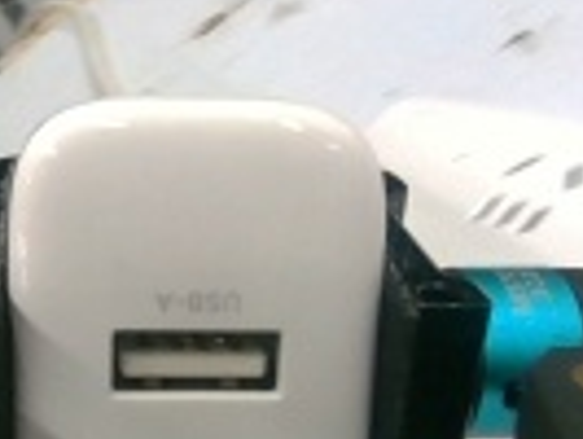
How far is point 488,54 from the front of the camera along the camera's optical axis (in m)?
0.34

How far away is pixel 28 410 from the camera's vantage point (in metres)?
0.09

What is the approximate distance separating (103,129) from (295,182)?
0.02 meters

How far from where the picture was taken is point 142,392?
0.293 feet

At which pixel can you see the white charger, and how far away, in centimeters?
(190, 419), 9.0 centimeters

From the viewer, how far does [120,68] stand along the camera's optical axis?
1.569 ft

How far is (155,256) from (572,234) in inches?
5.98

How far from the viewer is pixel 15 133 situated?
0.48m

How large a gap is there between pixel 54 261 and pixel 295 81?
1.002 ft

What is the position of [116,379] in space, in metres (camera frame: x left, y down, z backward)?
(0.017, 0.015, -0.089)

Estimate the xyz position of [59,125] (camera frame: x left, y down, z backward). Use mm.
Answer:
(21, -9, -86)

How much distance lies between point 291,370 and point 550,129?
6.82 inches

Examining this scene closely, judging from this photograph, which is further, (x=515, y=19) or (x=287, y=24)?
(x=287, y=24)

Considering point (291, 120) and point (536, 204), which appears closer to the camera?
point (291, 120)

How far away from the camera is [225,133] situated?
0.286ft

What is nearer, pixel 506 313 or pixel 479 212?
pixel 506 313

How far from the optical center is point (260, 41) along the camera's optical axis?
42.5 centimetres

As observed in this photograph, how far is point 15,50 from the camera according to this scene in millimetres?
578
